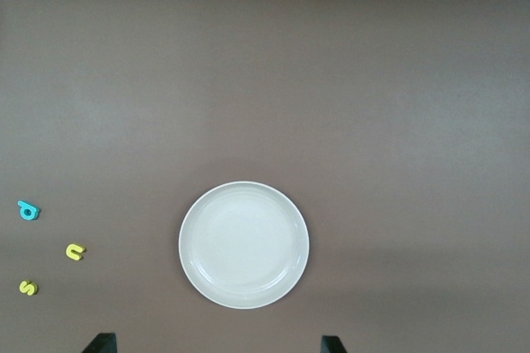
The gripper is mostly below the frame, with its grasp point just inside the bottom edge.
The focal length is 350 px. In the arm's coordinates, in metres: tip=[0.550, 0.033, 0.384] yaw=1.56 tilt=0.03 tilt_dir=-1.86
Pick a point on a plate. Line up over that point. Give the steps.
Plate: pixel (243, 237)
Where the gripper would land: (242, 228)
Gap right in the image ≈ 0.002 m
Gap up in the image ≈ -0.014 m
Image right, in the arm's axes = (cos(yaw), sin(yaw)) = (cos(1.56), sin(1.56)) = (0.011, 1.000)
Image up, in the arm's axes = (-sin(yaw), cos(yaw)) = (-1.000, 0.011)
Move = gap right × image right + gap up × image up = 0.002 × (0.011, 1.000) + (-0.014) × (-1.000, 0.011) = (0.014, 0.002) m
New position = tip + move = (0.550, 0.033) + (0.014, 0.002) = (0.564, 0.035) m
Distance to move = √(0.014² + 0.002²) = 0.014 m
Already lined up (within 0.02 m)? 0.014 < 0.02, so yes
